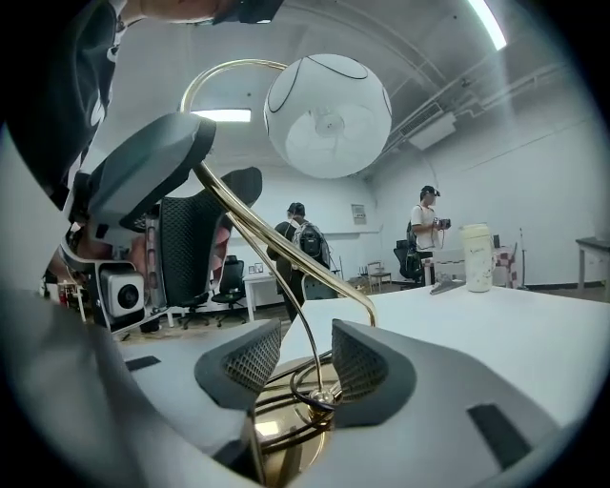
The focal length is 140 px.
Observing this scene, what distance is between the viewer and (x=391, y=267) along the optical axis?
3.398 metres

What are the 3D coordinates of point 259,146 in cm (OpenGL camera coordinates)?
(-85.7, 194.8, -241.2)

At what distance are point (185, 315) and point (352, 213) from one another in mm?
4169

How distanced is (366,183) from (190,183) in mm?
4283

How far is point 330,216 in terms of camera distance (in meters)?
3.260

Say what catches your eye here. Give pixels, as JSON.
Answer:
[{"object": "white bottle", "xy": [477, 258]}]

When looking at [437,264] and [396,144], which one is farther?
[396,144]

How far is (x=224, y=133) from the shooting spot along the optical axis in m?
1.961

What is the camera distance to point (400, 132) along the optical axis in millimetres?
1852

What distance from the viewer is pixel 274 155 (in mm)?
2702

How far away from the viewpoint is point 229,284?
2311 millimetres

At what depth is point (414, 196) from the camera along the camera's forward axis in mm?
2598

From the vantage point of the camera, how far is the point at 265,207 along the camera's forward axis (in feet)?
9.173

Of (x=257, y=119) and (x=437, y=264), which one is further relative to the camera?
(x=257, y=119)

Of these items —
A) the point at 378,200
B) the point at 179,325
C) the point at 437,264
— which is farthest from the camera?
the point at 378,200

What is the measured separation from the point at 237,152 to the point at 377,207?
361.2 cm

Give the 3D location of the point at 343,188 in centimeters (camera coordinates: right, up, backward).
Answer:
(100.5, 148.4, -345.1)

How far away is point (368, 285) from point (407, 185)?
8.047 feet
